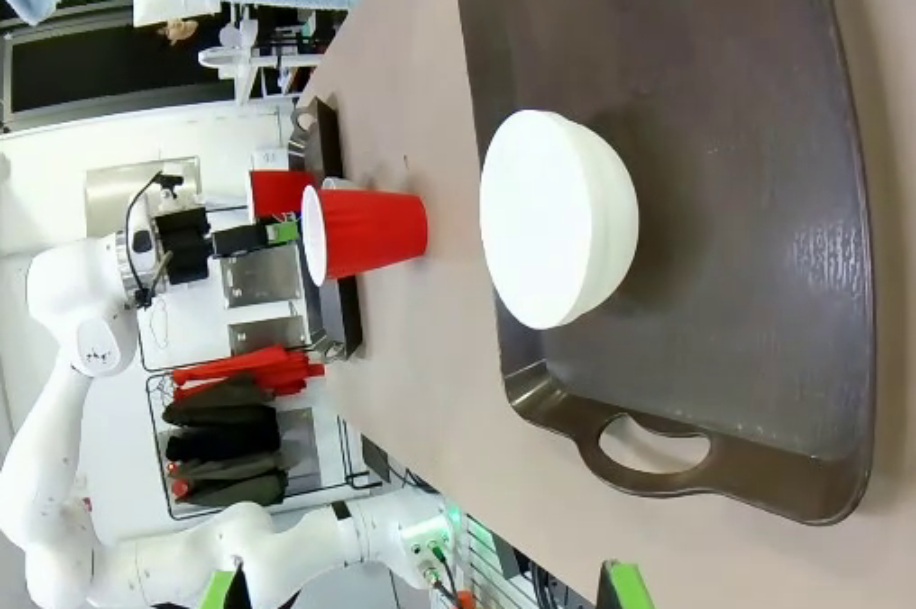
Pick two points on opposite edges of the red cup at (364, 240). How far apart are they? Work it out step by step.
Real size ≈ 7.5 cm
Edges: (364, 191), (364, 271)
Size in the image = 271 - 191 = 80 px
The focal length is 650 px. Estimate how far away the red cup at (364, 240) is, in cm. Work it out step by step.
Depth = focal length × real size / size in the image = 650 × 7.5 / 80 = 60.9 cm
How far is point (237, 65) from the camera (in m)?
2.799
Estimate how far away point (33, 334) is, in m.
3.719
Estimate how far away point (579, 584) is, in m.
0.453
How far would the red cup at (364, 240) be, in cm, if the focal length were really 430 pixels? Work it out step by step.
Depth = focal length × real size / size in the image = 430 × 7.5 / 80 = 40.3 cm
